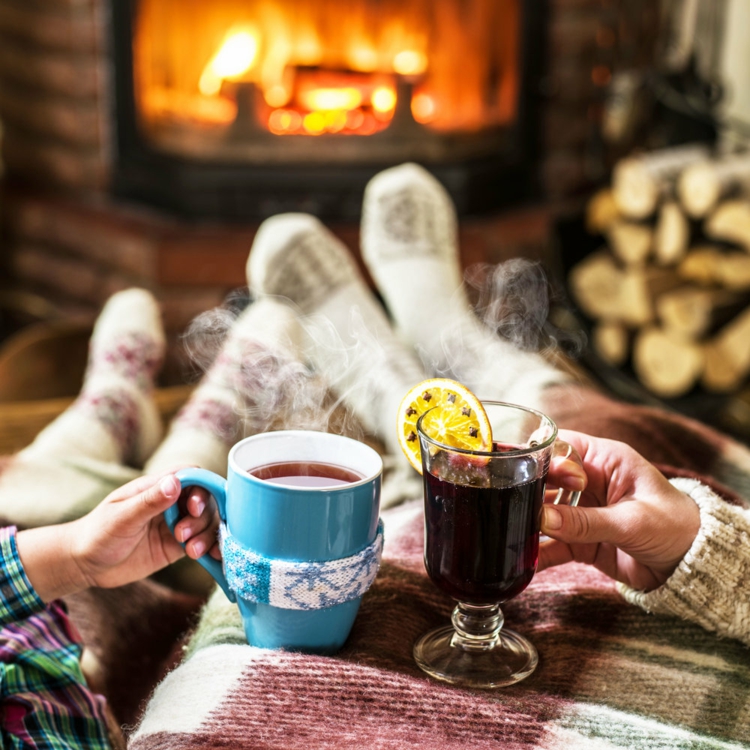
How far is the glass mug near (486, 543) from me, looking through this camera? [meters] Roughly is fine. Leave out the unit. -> 0.74
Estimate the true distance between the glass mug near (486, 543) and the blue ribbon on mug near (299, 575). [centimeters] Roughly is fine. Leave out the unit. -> 10
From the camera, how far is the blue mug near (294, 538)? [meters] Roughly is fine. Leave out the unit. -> 0.74
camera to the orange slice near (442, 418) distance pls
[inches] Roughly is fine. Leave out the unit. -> 30
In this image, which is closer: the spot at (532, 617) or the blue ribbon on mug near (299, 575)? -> blue ribbon on mug near (299, 575)
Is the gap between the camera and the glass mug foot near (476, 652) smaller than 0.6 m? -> No.
